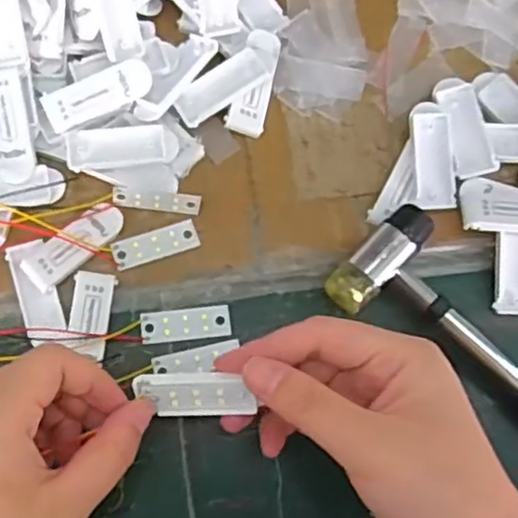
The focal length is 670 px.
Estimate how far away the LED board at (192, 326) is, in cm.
34.9
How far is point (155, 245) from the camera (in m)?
0.35
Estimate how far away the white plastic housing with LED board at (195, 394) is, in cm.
28.8
